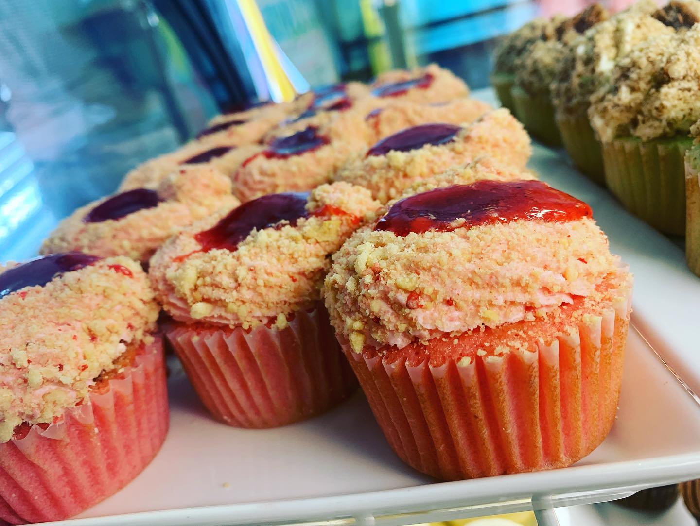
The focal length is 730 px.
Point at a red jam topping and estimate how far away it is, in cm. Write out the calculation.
Location: (481, 208)
Opposite edges: (375, 227), (582, 201)
Apparent size = √((582 − 375)² + (227 − 201)²) = 209 px
Physical size ≈ 5.2 cm
Depth = focal length × physical size / apparent size = 730 × 5.2 / 209 = 18.2 cm
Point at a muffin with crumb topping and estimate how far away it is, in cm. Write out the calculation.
Location: (483, 326)
Opposite edges: (399, 198), (575, 460)
Apparent size = √((575 − 399)² + (460 − 198)²) = 316 px
Physical size ≈ 7.3 cm
Depth = focal length × physical size / apparent size = 730 × 7.3 / 316 = 16.9 cm
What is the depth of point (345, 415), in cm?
21.8
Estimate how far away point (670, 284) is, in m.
0.203
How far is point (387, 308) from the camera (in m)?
0.166
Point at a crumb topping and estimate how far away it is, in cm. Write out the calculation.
Location: (460, 279)
Opposite edges: (325, 300), (613, 256)
Apparent size = √((613 − 325)² + (300 − 256)²) = 291 px
Physical size ≈ 6.6 cm
Depth = focal length × physical size / apparent size = 730 × 6.6 / 291 = 16.6 cm
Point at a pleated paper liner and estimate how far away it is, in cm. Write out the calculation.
Location: (501, 402)
Opposite edges: (379, 425), (621, 379)
Apparent size = √((621 − 379)² + (425 − 379)²) = 246 px
Physical size ≈ 5.8 cm
Depth = focal length × physical size / apparent size = 730 × 5.8 / 246 = 17.2 cm
